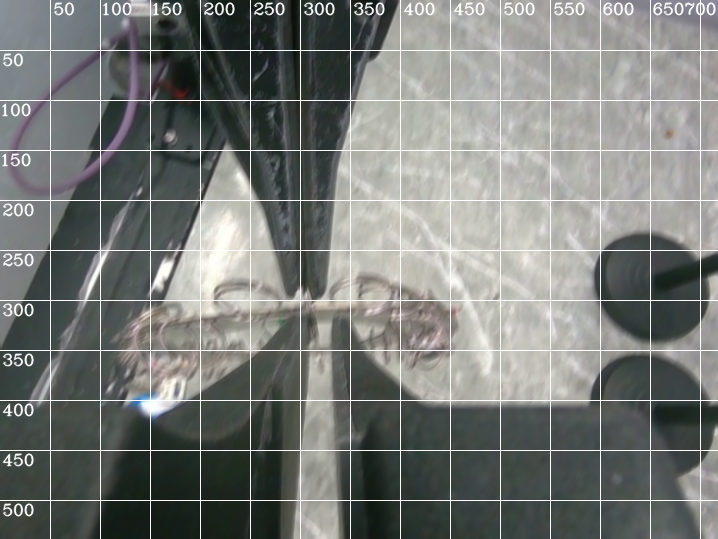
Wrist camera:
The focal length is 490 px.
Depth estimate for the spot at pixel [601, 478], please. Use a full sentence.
Looking through the camera, the spot at pixel [601, 478] is about 3.1 centimetres away.
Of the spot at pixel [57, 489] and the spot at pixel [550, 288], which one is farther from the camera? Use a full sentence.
In this photo, of the spot at pixel [550, 288] and the spot at pixel [57, 489], the more distant one is the spot at pixel [550, 288].
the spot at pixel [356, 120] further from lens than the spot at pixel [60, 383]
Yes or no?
yes
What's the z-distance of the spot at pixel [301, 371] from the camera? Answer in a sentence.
The distance from the camera to the spot at pixel [301, 371] comes out to 11.9 centimetres.
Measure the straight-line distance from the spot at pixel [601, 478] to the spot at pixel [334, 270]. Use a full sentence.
The spot at pixel [601, 478] and the spot at pixel [334, 270] are 44.4 centimetres apart.
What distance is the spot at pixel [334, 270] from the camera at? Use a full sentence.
The scene depth at the spot at pixel [334, 270] is 47.3 centimetres.
